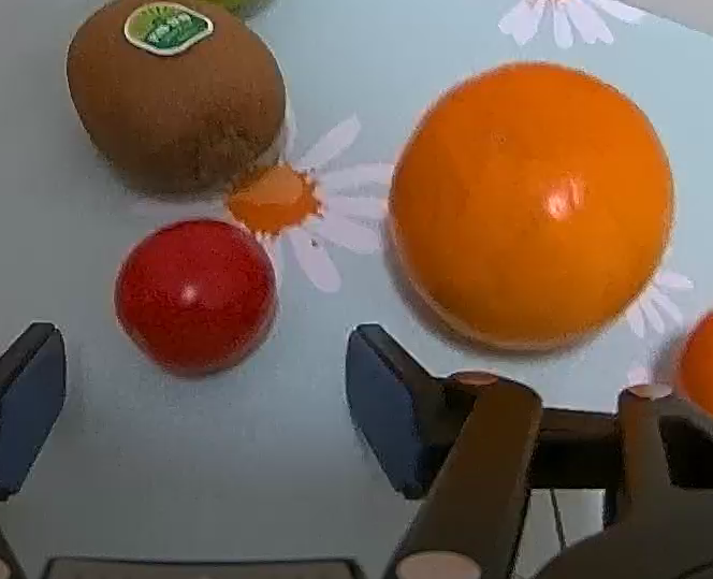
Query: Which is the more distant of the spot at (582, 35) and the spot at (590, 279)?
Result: the spot at (582, 35)
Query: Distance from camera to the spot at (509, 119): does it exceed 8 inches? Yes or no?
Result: no
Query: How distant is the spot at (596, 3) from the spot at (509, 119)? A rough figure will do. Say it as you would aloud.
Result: five inches
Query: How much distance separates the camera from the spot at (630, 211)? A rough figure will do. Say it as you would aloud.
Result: six inches
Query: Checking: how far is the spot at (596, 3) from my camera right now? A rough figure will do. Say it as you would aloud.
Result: ten inches
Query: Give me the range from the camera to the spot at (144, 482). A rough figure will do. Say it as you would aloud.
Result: six inches
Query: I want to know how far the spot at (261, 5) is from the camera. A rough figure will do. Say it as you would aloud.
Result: nine inches
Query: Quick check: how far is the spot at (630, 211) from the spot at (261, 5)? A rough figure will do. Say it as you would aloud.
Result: six inches
